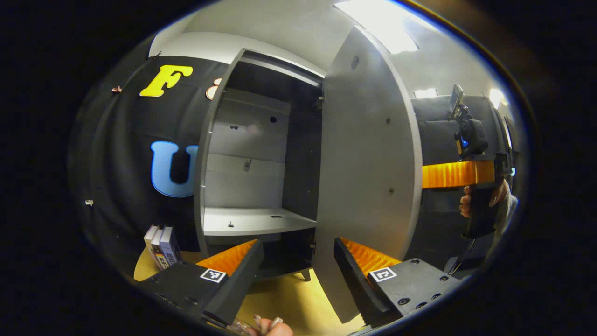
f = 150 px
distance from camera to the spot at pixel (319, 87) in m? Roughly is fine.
0.51

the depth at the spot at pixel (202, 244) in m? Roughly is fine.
0.26

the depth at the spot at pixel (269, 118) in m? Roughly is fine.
0.70

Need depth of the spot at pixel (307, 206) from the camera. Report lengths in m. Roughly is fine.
0.53

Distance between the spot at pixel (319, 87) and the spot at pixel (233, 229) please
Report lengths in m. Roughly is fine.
0.63

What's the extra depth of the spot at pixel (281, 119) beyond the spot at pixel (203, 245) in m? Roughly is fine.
0.48

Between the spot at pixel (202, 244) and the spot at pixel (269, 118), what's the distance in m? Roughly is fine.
0.67

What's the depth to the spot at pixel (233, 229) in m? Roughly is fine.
0.31

